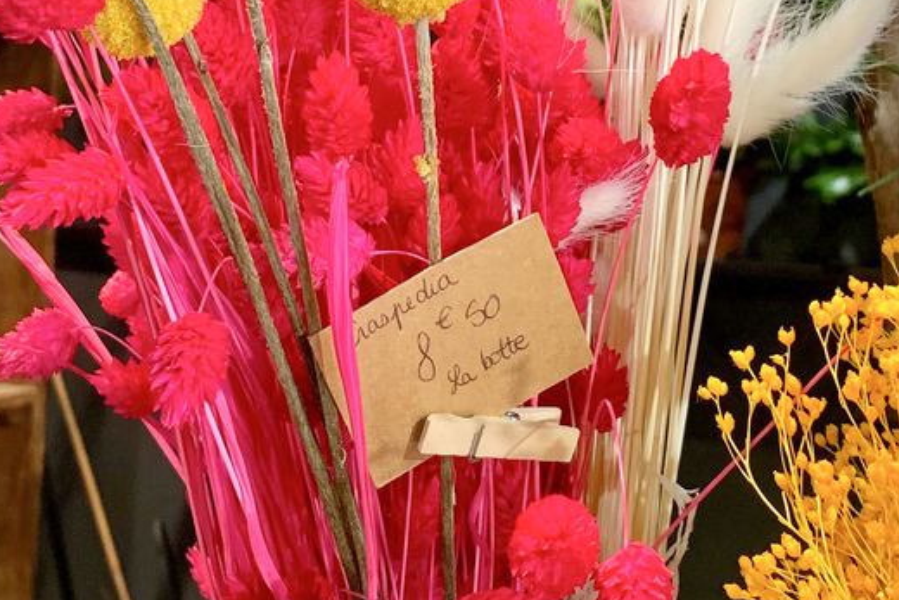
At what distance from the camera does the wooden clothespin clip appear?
23.0 inches.
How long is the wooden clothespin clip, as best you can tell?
1.6 inches.
